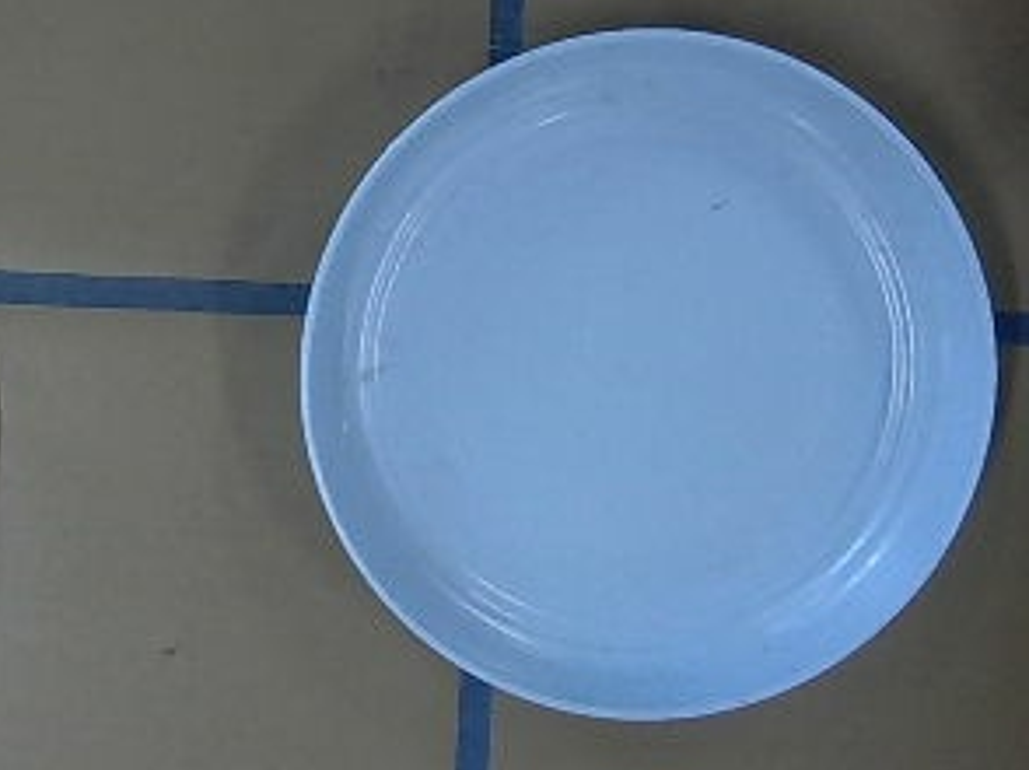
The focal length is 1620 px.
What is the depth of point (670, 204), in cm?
48.5
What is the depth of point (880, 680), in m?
0.500
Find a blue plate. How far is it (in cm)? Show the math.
Pixel: (645, 348)
Edge pixels: (342, 528), (962, 218)
Apparent span = √((962 − 342)² + (528 − 218)²) = 693 px
Actual span ≈ 20.1 cm
Distance = focal length × actual span ÷ apparent span = 1620 × 20.1 ÷ 693 = 47.0 cm
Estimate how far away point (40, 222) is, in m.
0.489
